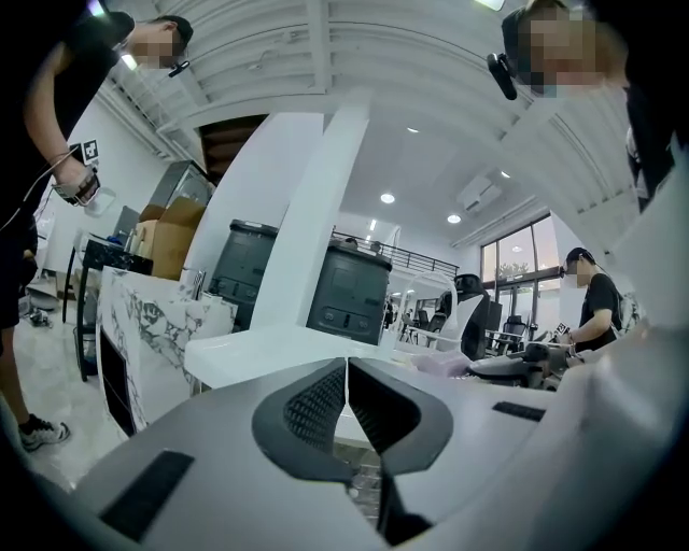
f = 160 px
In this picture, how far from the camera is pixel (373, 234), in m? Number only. 6.677
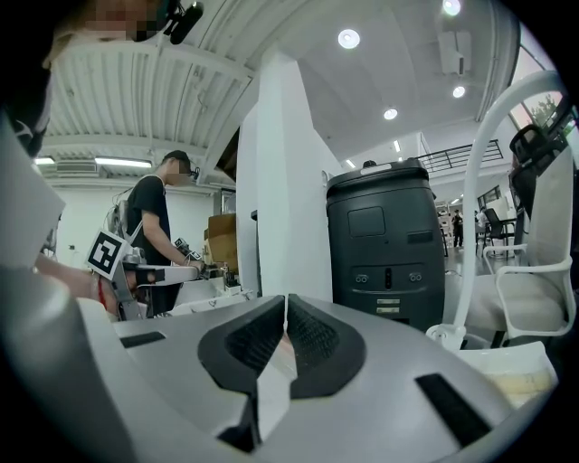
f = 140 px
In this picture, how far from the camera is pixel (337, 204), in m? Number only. 0.650
